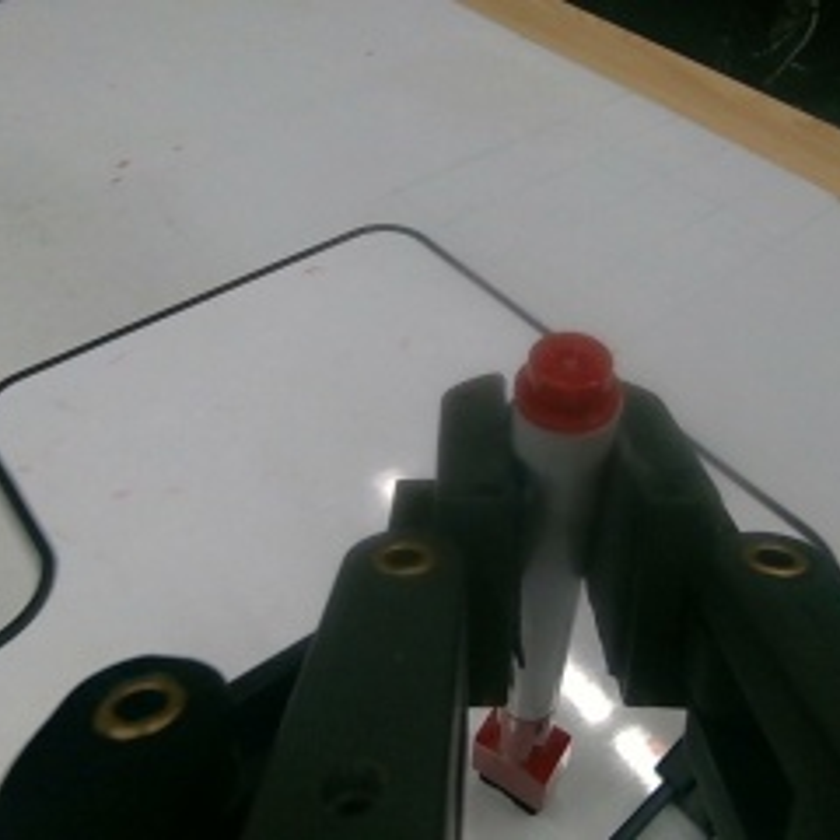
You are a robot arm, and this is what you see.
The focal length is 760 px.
Question: Would you mind estimating how wide the red cap near (568,393) is? Report lengths in meters. Reply in plain English.
Answer: The red cap near (568,393): about 0.011 meters.

Question: what is distance of the red cap near (568,393) to the camera
Report lengths in meters. Reply in plain English.
Answer: Maybe 0.082 meters.

